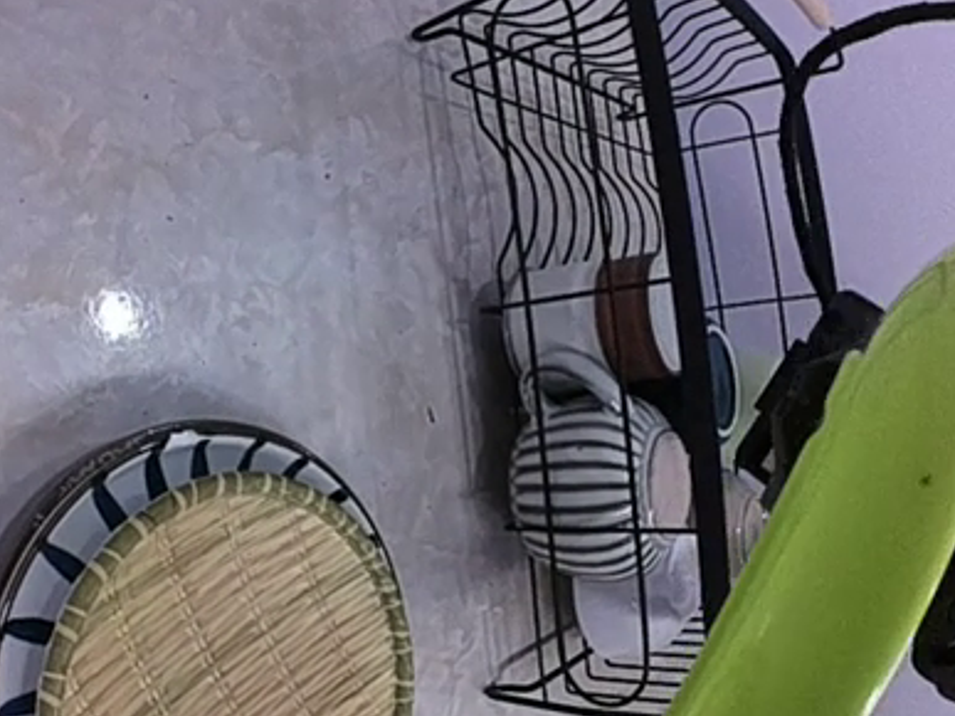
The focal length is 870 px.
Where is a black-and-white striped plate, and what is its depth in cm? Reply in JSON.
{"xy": [114, 485], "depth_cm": 28.0}
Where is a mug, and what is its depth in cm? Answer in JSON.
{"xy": [593, 475], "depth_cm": 42.8}
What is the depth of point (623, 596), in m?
0.49
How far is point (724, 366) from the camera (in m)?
0.52
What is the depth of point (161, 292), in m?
0.34
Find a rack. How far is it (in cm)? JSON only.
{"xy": [625, 171], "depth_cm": 68.3}
